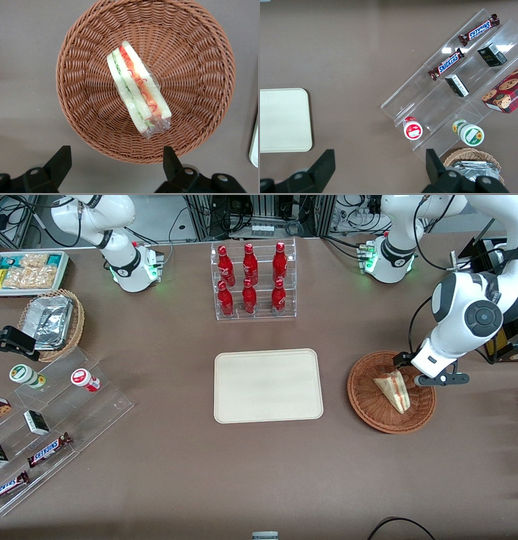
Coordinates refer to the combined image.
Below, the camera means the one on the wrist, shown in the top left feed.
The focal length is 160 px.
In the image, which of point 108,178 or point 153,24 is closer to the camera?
point 153,24

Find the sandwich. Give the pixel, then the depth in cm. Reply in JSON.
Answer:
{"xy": [139, 104], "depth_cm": 19.9}

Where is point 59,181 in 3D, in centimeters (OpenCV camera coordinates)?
(-5.6, 6.6, 12.4)

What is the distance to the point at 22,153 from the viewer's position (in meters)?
0.37

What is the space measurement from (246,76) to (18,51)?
0.44 m

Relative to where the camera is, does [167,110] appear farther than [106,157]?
No

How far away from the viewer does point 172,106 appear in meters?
0.30

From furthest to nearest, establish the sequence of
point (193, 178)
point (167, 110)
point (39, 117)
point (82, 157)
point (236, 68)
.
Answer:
point (82, 157)
point (39, 117)
point (236, 68)
point (167, 110)
point (193, 178)

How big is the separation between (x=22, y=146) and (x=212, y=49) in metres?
0.44

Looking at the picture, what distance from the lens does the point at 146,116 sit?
190 millimetres

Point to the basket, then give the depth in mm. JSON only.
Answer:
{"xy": [193, 52], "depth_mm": 276}

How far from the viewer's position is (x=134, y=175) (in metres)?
0.37

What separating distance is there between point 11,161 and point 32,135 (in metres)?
0.10

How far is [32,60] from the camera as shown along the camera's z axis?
1.012 feet

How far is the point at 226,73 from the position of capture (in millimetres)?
238

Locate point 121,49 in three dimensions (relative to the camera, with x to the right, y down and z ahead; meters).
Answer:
(-0.014, -0.079, 0.252)

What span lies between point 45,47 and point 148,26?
0.20 meters

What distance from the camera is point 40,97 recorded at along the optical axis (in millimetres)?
329

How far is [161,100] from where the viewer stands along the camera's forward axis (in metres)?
0.20
